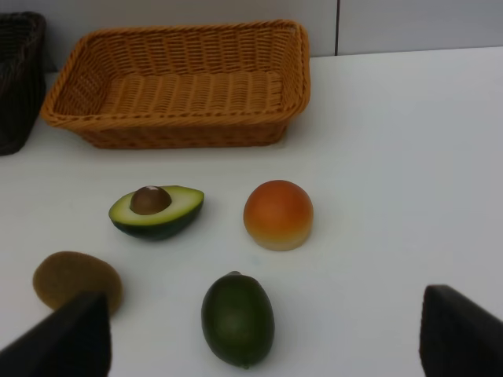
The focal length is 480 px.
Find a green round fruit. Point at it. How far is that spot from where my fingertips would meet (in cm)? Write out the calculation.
Where the fingertips would meet: at (263, 308), depth ≈ 12.0 cm
Green round fruit: at (236, 315), depth ≈ 35.2 cm
Forward = object depth - fingertip depth = 35.2 - 12.0 = 23.2 cm
Right of the fingertips ≈ -1.4 cm
Down from the fingertips ≈ 6.3 cm
Straight-line distance = √(forward² + right² + down²) = √(23.2² + (-1.4)² + 6.3²) = 24.1 cm
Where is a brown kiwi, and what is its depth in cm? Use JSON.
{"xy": [75, 278], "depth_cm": 39.7}
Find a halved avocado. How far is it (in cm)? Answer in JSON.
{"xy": [158, 210], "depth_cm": 44.9}
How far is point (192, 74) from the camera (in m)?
0.68
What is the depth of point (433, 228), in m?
0.47
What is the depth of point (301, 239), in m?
0.45
